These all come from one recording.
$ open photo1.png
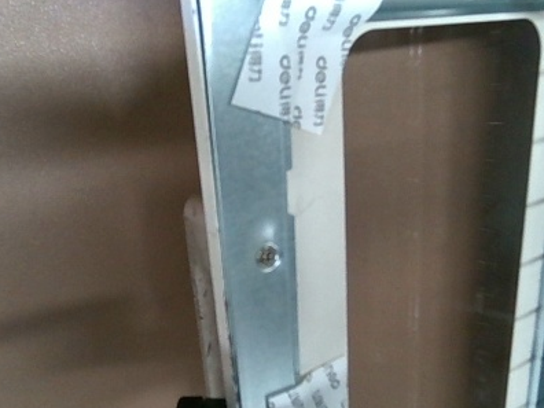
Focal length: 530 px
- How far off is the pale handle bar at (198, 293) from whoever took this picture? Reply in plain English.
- The pale handle bar at (198, 293) is at a depth of 152 millimeters.
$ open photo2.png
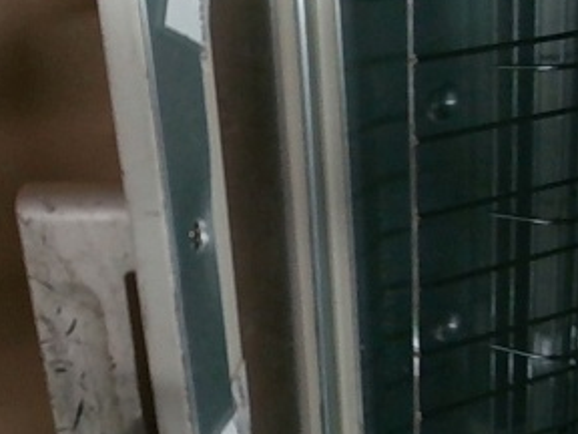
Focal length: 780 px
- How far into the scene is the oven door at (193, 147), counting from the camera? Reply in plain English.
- Measured from the camera, the oven door at (193, 147) is 134 millimeters away.
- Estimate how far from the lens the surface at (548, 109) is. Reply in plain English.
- The surface at (548, 109) has a depth from the camera of 338 millimeters.
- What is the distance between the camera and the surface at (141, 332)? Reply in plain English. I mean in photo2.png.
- The distance from the camera to the surface at (141, 332) is 145 millimeters.
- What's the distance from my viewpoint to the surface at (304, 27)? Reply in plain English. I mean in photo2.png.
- The surface at (304, 27) lies at roughly 264 millimeters from the camera.
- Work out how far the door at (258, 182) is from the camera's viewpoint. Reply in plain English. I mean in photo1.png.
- Along the camera's viewing axis, the door at (258, 182) is 122 millimeters out.
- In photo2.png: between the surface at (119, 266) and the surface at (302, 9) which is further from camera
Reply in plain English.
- Comparing the surface at (119, 266) with the surface at (302, 9), the object at greater depth is the surface at (302, 9).
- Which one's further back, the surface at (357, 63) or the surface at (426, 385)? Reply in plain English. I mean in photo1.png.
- When the surface at (357, 63) and the surface at (426, 385) are compared by camera distance, the farther is the surface at (426, 385).
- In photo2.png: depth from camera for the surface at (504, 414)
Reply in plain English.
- Relative to the camera, the surface at (504, 414) sits at a depth of 370 millimeters.
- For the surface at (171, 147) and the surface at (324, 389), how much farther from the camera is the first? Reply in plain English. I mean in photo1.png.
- The surface at (171, 147) is more remote from the camera than the surface at (324, 389) by 55 millimeters.
